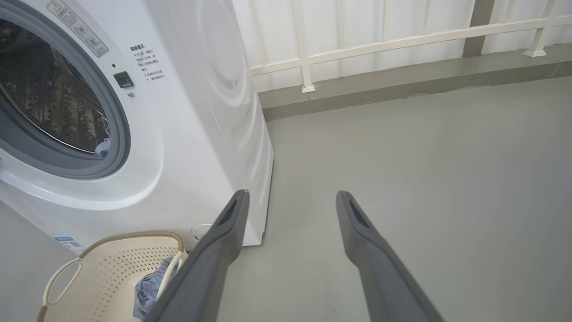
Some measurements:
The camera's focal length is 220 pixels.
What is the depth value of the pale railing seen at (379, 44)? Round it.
1.04 metres
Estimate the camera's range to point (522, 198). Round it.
0.52 metres
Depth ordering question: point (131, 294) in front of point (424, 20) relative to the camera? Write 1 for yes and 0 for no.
1
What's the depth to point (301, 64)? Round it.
1.10 metres
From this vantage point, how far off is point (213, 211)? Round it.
0.48 metres
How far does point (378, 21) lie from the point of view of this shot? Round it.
1.01 metres
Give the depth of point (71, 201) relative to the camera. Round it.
0.49 metres
